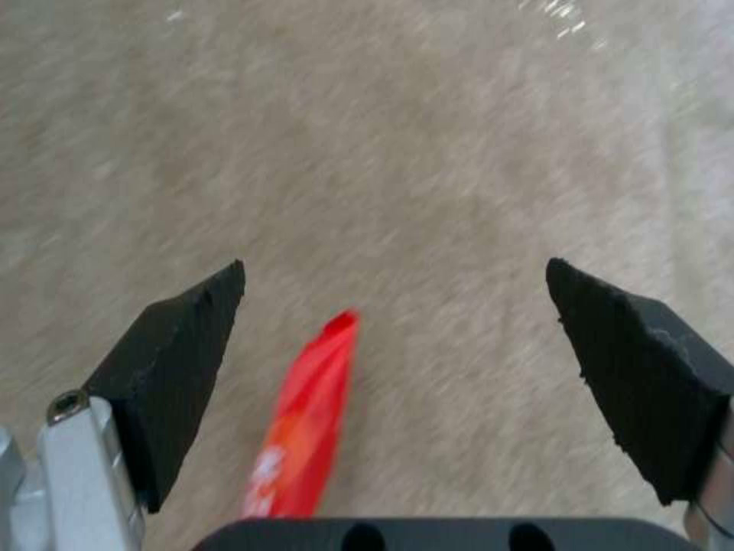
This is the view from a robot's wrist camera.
[request] Quick one: the spot at (19, 359) or the spot at (548, 462), which is farther out from the camera? Return JSON.
[reply] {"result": "spot at (548, 462)"}
[request] How much distance separates the camera from the spot at (690, 454) in millimeters? Roughly is fine. Return JSON.
[reply] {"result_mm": 74}
[request] Is the separation between the spot at (690, 428) and the camera under 200 mm? Return JSON.
[reply] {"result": true}
